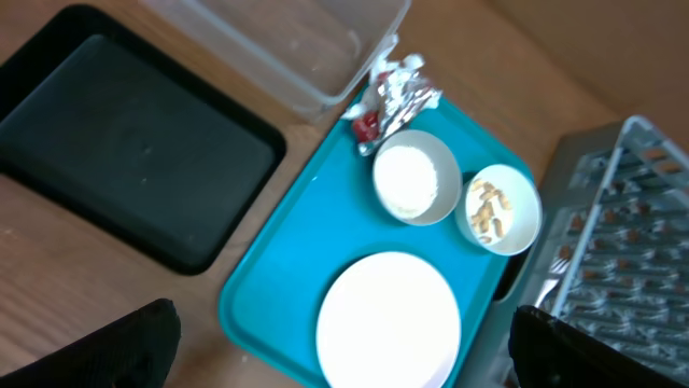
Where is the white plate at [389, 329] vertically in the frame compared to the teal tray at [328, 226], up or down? Down.
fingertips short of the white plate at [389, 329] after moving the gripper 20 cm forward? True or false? True.
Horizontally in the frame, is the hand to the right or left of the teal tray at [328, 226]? Right.
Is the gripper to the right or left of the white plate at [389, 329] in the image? Left.
